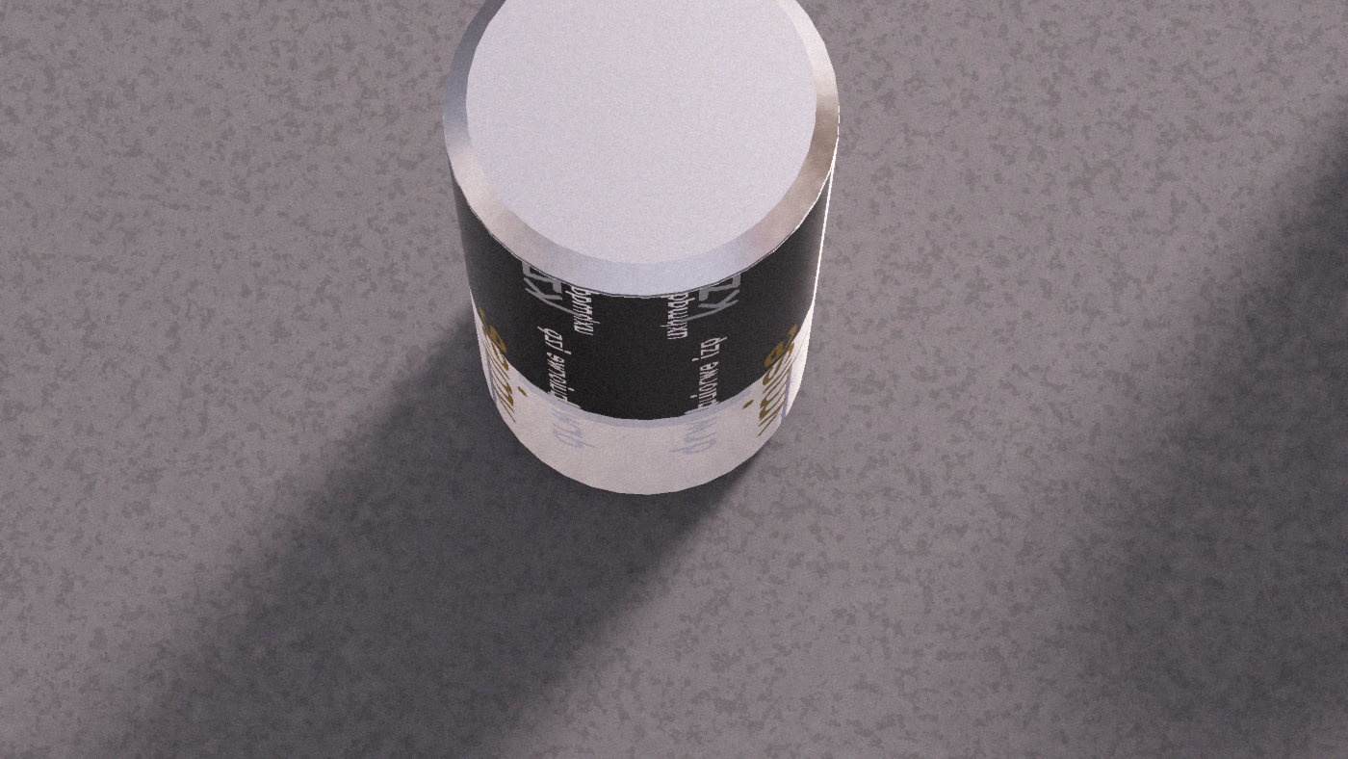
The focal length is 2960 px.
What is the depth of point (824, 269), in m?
0.611
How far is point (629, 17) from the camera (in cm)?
49.4
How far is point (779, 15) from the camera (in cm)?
49.5
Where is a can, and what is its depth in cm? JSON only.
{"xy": [642, 225], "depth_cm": 48.2}
